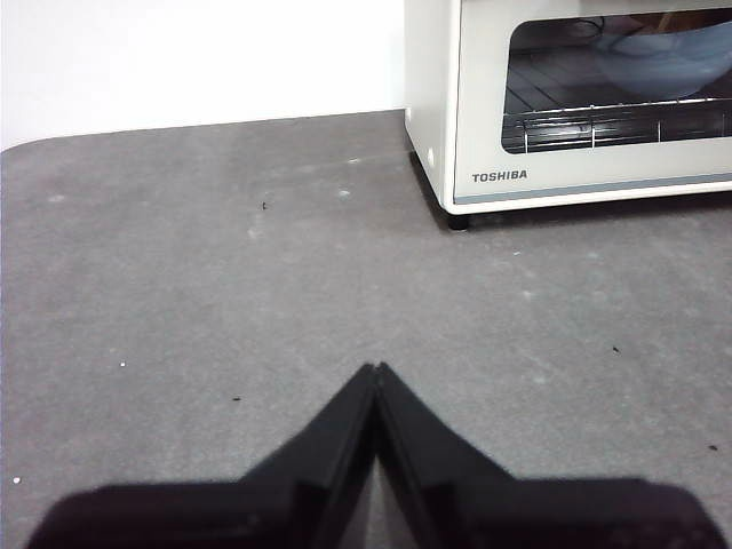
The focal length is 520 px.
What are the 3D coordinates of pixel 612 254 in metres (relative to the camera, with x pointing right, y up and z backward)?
(0.175, 0.015, -0.383)

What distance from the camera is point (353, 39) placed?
2.102 feet

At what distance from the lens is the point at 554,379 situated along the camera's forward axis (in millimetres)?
284

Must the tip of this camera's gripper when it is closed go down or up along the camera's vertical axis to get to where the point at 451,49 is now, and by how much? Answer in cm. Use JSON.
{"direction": "up", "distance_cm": 17.0}

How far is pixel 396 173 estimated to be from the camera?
0.526 meters

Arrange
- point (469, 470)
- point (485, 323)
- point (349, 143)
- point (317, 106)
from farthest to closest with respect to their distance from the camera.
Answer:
point (317, 106), point (349, 143), point (485, 323), point (469, 470)

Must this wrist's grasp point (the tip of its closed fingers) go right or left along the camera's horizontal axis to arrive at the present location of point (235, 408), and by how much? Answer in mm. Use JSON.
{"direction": "left", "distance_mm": 75}

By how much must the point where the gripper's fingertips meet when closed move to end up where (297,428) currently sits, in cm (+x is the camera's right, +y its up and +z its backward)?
(-4.0, -4.8, -14.0)

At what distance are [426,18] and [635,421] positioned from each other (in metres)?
0.303

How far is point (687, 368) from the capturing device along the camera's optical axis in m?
0.285

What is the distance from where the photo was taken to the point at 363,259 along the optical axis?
395 millimetres

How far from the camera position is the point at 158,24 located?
0.607 m

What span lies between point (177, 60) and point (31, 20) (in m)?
0.162

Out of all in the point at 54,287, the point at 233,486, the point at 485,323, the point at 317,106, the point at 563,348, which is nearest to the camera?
the point at 233,486

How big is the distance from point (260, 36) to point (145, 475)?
1.771 ft

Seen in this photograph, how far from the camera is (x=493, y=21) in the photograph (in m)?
0.319

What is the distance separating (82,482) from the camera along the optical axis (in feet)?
0.799

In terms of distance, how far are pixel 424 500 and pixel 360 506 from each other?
3.7 centimetres

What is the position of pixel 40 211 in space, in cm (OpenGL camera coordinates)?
(-31.4, 6.1, -49.1)

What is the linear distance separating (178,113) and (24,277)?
1.119 ft

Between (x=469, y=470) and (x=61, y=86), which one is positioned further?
(x=61, y=86)

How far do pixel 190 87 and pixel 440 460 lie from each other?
66.8 cm

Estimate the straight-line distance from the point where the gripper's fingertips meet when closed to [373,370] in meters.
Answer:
0.007

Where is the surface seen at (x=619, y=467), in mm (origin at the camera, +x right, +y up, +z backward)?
(111, -87, -236)

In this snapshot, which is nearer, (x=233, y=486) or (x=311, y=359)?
(x=233, y=486)

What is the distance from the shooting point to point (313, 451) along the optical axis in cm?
8.7

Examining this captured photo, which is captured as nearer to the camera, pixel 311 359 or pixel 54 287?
pixel 311 359
